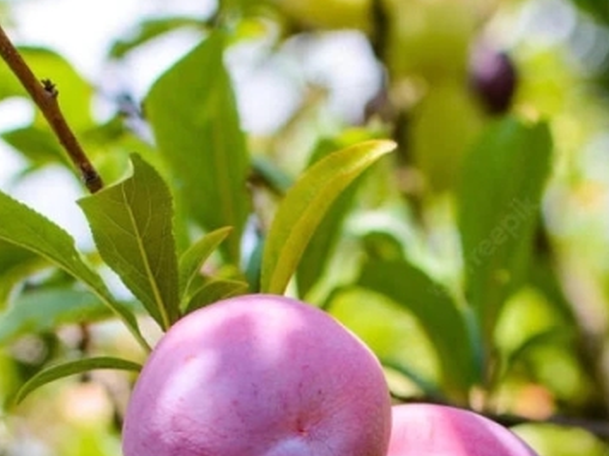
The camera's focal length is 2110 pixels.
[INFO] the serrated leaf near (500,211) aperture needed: 2.0 cm.
